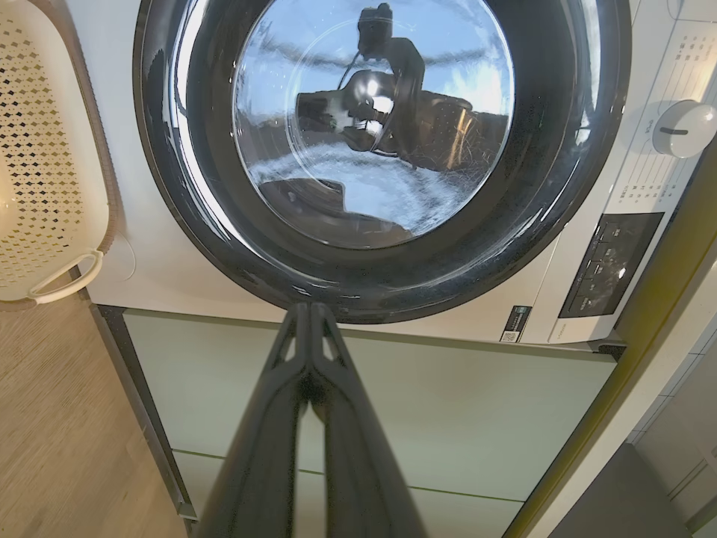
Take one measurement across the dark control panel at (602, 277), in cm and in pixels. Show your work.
True size: about 14.8 cm
Edge pixels: (584, 317), (633, 213)
Size in the image = sqrt((633 - 584)^2 + (317 - 213)^2) = 115 px
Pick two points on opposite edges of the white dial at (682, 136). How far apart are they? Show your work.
True size: about 5.7 cm
Edge pixels: (676, 157), (693, 100)
Size in the image = sqrt((693 - 676)^2 + (157 - 100)^2) = 59 px
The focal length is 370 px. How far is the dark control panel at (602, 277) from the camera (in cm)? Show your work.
Distance from the camera = focal length * true size / size in the image = 370 * 14.8 / 115 = 47.6 cm
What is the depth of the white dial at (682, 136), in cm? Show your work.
Distance from the camera = focal length * true size / size in the image = 370 * 5.7 / 59 = 35.7 cm
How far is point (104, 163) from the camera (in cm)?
46.8
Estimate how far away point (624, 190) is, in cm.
39.6
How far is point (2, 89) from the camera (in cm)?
42.4
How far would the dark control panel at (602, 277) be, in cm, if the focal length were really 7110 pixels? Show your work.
Distance from the camera = focal length * true size / size in the image = 7110 * 14.8 / 115 = 915.0 cm
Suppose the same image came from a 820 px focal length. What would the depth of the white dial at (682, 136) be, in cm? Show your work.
Distance from the camera = focal length * true size / size in the image = 820 * 5.7 / 59 = 79.2 cm
